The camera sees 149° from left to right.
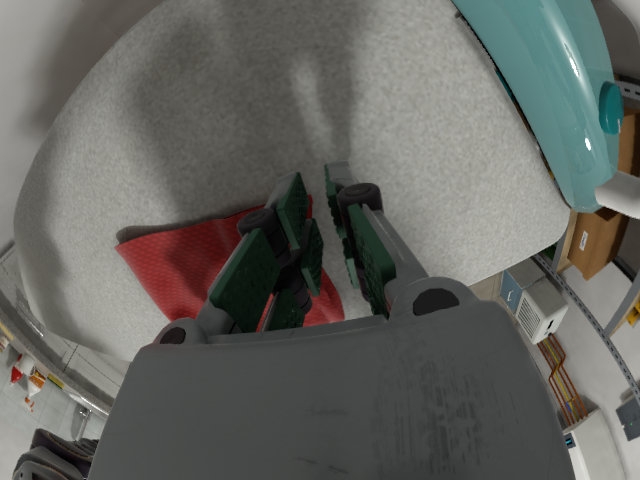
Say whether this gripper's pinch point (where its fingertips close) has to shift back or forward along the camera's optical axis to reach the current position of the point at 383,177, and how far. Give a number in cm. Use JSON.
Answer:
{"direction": "forward", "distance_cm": 5.2}

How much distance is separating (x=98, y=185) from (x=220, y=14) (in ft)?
0.617

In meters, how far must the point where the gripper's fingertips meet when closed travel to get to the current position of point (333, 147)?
0.069

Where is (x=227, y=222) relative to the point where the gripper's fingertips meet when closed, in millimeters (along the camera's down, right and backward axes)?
(-4, -74, -53)

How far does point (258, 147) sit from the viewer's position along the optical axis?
16.6cm

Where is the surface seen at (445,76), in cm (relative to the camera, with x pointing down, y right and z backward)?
(-12.0, 9.2, -13.7)

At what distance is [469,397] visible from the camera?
0.86 inches

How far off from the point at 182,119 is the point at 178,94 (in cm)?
2.0

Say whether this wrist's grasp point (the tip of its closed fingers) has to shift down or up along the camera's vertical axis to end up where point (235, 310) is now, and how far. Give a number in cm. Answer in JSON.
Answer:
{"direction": "down", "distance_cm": 2.9}

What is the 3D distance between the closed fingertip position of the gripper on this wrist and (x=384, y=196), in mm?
82

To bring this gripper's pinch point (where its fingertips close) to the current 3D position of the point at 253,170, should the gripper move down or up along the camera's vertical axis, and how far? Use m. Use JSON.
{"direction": "up", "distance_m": 0.042}

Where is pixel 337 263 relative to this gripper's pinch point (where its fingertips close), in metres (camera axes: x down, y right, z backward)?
(0.031, 0.014, -0.095)

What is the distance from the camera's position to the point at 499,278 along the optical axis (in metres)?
1.490

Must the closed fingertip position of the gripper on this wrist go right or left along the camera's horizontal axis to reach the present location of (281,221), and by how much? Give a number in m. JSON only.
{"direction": "left", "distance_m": 0.017}

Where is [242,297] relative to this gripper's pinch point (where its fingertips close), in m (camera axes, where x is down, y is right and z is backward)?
(0.026, -0.025, 0.061)

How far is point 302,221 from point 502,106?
19.3cm

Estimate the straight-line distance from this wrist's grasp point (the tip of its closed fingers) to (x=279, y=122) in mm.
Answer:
83

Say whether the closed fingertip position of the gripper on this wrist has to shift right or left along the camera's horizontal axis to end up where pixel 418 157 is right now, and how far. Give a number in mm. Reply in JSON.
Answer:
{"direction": "right", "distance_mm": 74}

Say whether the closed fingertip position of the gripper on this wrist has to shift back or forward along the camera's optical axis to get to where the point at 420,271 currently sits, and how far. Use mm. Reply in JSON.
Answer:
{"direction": "back", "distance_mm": 76}

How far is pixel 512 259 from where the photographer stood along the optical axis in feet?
0.768
